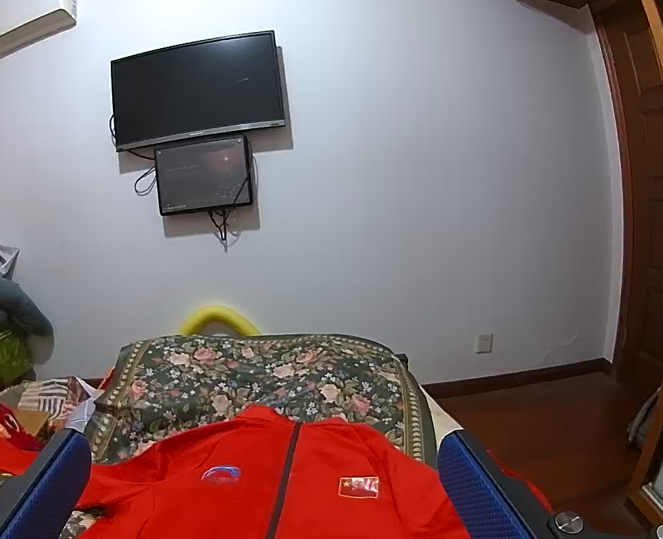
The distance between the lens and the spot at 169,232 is 5.3ft.
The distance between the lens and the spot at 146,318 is 5.5ft.
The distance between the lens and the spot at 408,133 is 5.5ft.
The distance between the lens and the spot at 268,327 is 5.7ft.
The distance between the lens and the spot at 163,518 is 1.5ft.
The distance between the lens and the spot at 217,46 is 4.8ft.
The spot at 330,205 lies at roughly 5.6ft from the camera.
